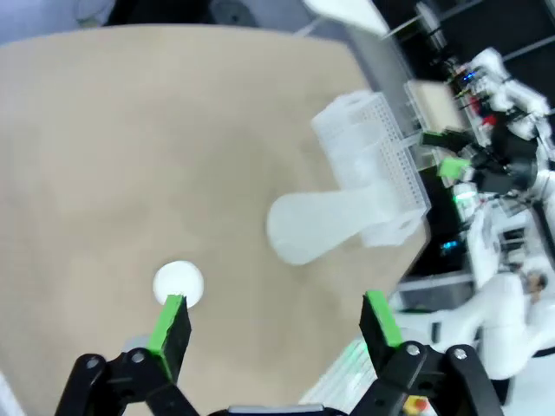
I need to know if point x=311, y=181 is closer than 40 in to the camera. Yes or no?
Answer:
Yes
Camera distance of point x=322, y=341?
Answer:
About 46.0 cm
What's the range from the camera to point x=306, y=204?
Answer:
About 40.7 cm
